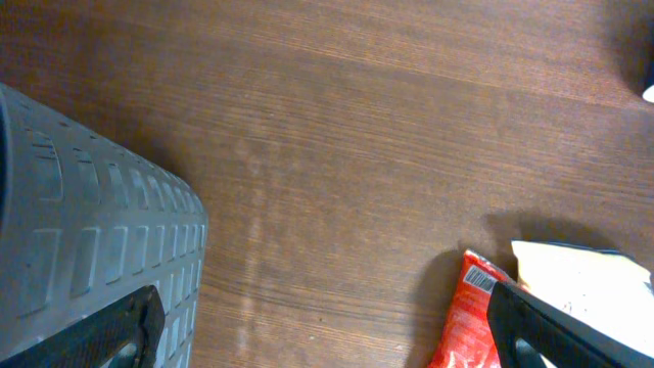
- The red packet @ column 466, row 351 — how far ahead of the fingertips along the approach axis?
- around 13.4 centimeters
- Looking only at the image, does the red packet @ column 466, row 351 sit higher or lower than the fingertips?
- lower
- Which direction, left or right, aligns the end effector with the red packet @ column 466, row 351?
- right
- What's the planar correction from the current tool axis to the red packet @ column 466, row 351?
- 12.7 centimeters right; 19.9 centimeters down
